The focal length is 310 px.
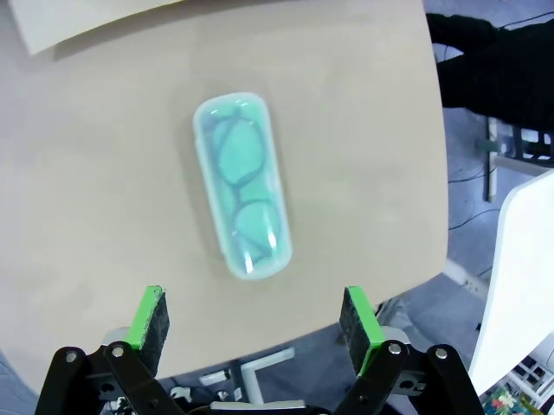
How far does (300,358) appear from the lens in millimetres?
1496

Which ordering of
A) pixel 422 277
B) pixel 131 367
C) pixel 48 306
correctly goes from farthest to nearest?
pixel 422 277 → pixel 48 306 → pixel 131 367

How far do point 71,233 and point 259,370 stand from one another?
4.729ft

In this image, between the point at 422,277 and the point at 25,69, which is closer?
the point at 25,69

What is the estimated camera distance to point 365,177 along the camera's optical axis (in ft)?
1.018

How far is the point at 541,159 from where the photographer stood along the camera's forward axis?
129.9 centimetres

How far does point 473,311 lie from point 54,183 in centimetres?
235.7

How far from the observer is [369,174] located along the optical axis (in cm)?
31.0

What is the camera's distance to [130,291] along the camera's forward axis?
0.280m

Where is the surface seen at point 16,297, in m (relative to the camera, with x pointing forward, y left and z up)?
(0.246, 0.283, -0.092)

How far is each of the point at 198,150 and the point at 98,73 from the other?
115 mm

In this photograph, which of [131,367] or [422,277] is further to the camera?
[422,277]

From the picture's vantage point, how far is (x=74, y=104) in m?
0.219

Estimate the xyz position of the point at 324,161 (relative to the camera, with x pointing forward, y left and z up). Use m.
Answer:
(0.294, -0.045, 0.050)

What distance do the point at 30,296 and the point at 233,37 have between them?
0.329 meters

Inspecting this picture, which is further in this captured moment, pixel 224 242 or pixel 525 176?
pixel 525 176

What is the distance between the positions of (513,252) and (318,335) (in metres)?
1.187

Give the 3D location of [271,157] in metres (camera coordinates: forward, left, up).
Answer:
(0.261, 0.005, 0.047)

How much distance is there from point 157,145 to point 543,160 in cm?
192.8

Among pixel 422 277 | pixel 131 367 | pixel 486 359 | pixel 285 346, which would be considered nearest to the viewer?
pixel 131 367

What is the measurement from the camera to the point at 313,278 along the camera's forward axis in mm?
329

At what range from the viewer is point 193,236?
0.282 meters

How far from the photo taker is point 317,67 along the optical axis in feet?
0.870
